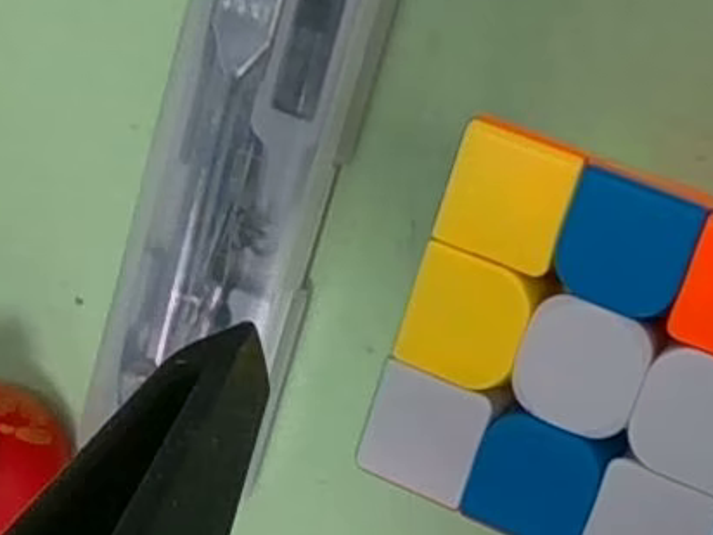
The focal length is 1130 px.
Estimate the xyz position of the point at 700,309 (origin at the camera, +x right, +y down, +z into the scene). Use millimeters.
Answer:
(48, 5, 153)

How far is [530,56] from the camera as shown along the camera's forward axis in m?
0.221

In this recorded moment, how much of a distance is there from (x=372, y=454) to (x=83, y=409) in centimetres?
9.6

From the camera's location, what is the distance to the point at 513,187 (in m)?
0.166

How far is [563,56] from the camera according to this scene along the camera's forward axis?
21.8 cm

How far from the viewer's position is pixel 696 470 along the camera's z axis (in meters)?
0.153

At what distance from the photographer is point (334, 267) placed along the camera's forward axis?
23.8 cm

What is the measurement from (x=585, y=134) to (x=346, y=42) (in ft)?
0.159

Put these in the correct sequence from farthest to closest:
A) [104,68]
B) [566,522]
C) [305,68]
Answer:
[104,68], [305,68], [566,522]

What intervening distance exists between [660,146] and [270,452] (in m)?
0.103

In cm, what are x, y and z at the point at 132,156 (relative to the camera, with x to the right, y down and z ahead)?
(-4.5, -2.2, 25.7)

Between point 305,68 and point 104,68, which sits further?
point 104,68

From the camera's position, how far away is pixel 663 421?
0.156 meters

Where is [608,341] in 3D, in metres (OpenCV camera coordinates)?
(0.036, 0.010, 0.160)

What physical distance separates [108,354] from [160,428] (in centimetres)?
13.9

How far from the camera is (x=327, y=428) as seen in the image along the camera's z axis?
23.9 cm

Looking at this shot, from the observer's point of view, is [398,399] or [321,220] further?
[321,220]

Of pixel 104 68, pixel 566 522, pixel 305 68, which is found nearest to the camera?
pixel 566 522

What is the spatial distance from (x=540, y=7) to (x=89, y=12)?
0.099 meters

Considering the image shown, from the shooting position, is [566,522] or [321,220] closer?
[566,522]

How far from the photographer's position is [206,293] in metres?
0.236

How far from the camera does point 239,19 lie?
9.14 inches

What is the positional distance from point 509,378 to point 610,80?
7.3 centimetres
